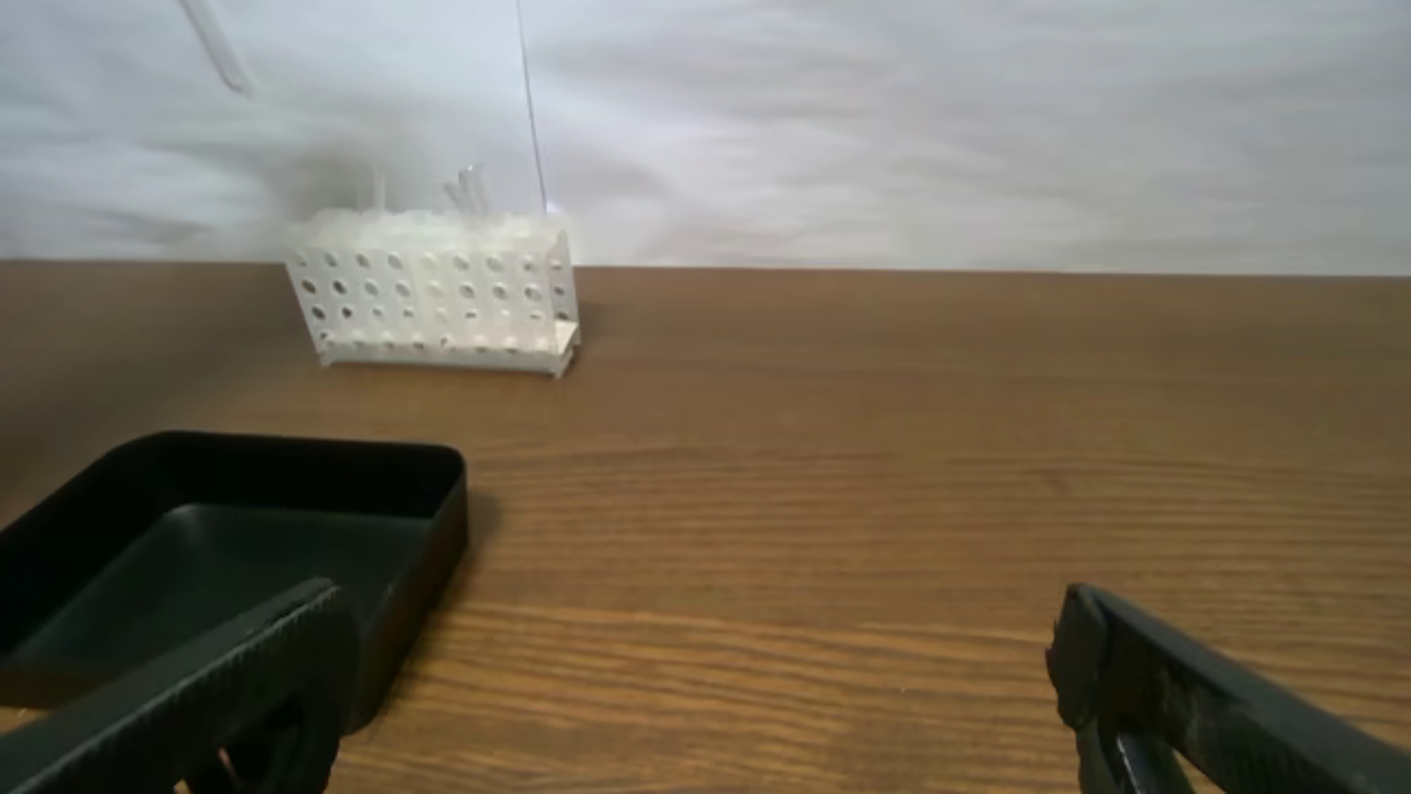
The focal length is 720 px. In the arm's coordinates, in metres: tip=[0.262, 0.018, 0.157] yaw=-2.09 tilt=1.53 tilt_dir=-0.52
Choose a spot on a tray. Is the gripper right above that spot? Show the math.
Tray: pixel (203, 519)
Going straight down, the gripper lands: below the image
Gap right in the image ≈ -0.265 m
Gap up in the image ≈ 0.210 m
Image right, in the arm's axes = (cos(yaw), sin(yaw)) = (cos(-2.09), sin(-2.09)) = (-0.496, -0.868)
Image up, in the arm's axes = (-sin(yaw), cos(yaw)) = (0.868, -0.496)
Move = gap right × image right + gap up × image up = -0.265 × (-0.496, -0.868) + 0.210 × (0.868, -0.496) = (0.314, 0.126) m
Target = tip + move = (0.262, 0.018) + (0.314, 0.126) = (0.576, 0.144) m
Length of the move = √(0.314² + 0.126²) = 0.338 m
Lined up (within 0.02 m)? 0.338 ≥ 0.02, so no
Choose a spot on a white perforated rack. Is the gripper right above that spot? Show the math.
White perforated rack: pixel (448, 296)
Going straight down, the gripper lands: below the image
Gap right in the image ≈ -0.173 m
Gap up in the image ≈ 0.359 m
Image right, in the arm's axes = (cos(yaw), sin(yaw)) = (cos(-2.09), sin(-2.09)) = (-0.496, -0.868)
Image up, in the arm's axes = (-sin(yaw), cos(yaw)) = (0.868, -0.496)
Move = gap right × image right + gap up × image up = -0.173 × (-0.496, -0.868) + 0.359 × (0.868, -0.496) = (0.397, -0.028) m
Target = tip + move = (0.262, 0.018) + (0.397, -0.028) = (0.659, -0.010) m
Length of the move = √(0.397² + (-0.028)²) = 0.398 m
Lined up (within 0.02 m)? 0.398 ≥ 0.02, so no
